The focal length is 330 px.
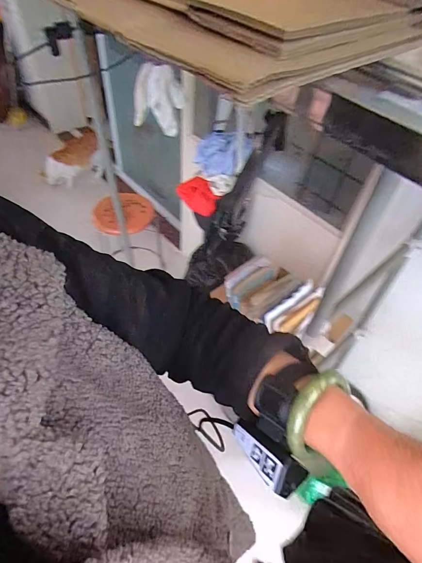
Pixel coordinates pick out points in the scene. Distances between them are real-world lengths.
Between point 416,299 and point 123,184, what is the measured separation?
1813 mm

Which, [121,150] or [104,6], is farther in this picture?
[121,150]

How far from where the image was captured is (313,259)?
1.170m

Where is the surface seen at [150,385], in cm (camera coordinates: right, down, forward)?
(-4.8, 8.2, 25.7)

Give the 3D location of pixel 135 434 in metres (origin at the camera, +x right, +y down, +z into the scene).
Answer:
(-0.050, 0.101, 0.215)

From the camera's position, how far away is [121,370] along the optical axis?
0.775ft

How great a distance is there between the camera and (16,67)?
220.7 centimetres

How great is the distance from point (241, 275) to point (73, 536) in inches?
35.09

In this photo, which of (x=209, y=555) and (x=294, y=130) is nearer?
(x=209, y=555)

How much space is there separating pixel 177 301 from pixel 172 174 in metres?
1.592

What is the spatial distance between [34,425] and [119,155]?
213.3 cm

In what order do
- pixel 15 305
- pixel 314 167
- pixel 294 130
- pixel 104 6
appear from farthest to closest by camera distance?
pixel 314 167, pixel 294 130, pixel 104 6, pixel 15 305

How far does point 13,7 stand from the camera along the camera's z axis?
1.834 m

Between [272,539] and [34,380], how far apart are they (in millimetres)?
1297

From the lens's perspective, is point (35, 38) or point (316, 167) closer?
point (316, 167)

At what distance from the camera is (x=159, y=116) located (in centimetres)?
96.8

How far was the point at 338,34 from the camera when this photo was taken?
0.857ft

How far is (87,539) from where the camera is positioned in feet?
0.508

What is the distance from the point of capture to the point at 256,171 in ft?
3.650

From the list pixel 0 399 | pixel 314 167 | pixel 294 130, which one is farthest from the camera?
pixel 314 167

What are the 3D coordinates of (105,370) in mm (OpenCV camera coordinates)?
(-73, 62, 228)

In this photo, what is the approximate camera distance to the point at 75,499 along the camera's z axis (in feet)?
0.506

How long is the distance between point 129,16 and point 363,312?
922 mm
